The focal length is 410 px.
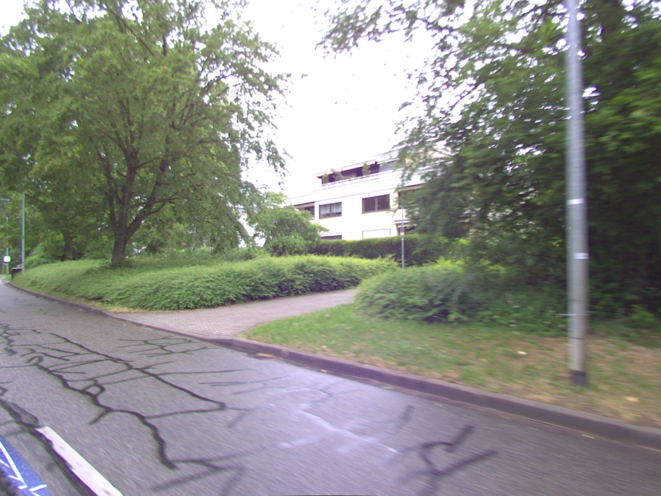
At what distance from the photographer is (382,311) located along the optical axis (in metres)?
8.81

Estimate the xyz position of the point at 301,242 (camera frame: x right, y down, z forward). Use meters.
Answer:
(-1.64, -0.33, 23.16)

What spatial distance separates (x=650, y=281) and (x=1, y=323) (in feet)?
45.5

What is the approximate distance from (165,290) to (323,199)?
2602cm

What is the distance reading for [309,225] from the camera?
80.4 ft

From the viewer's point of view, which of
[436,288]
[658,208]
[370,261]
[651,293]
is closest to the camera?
[658,208]

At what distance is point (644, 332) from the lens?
5838mm

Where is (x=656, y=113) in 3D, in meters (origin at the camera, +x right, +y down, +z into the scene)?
(3.74, -1.50, 4.72)

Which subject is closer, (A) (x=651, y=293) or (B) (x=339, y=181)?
(A) (x=651, y=293)

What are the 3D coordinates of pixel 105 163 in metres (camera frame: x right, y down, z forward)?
(-9.09, -3.33, 16.63)

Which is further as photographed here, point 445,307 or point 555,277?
point 445,307

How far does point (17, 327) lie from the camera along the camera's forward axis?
9815 millimetres

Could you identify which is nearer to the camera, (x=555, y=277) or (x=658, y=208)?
(x=658, y=208)

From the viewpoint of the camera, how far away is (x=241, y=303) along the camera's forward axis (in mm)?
13481

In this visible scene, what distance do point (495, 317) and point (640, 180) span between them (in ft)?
9.42

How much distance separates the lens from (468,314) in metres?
7.36

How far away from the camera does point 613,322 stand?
636cm

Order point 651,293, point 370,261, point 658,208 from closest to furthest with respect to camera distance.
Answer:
point 658,208, point 651,293, point 370,261

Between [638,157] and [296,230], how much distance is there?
18970 millimetres

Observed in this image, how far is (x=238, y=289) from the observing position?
13.4 meters

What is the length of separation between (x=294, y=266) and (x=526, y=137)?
11.3 m

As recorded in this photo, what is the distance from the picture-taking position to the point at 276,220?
23006mm

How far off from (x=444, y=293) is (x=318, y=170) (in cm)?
3474
